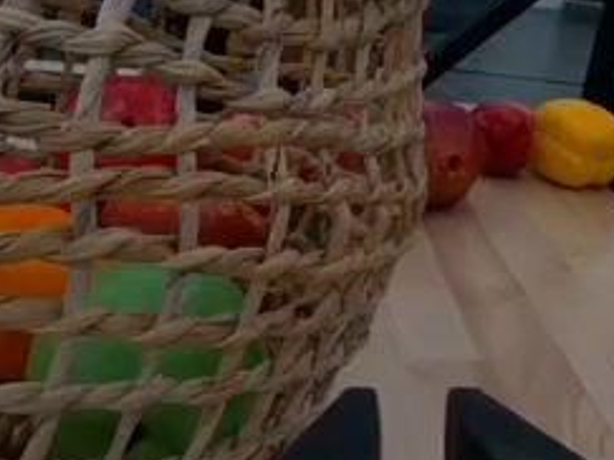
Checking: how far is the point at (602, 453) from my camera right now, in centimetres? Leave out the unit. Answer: 36.4
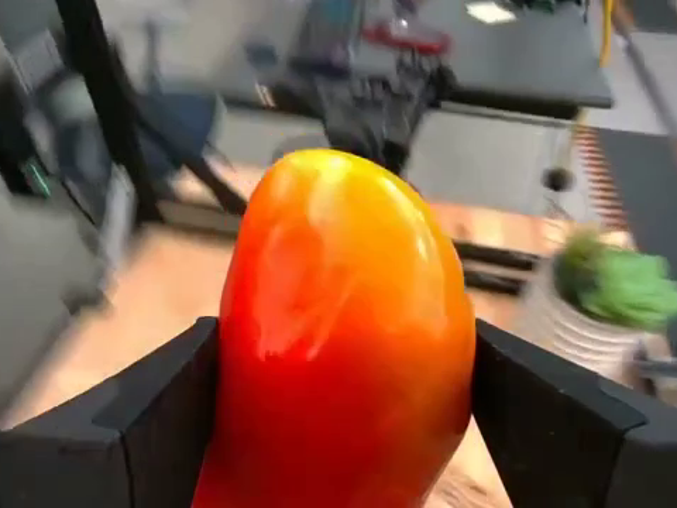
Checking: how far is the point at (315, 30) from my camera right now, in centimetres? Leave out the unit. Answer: 104.9
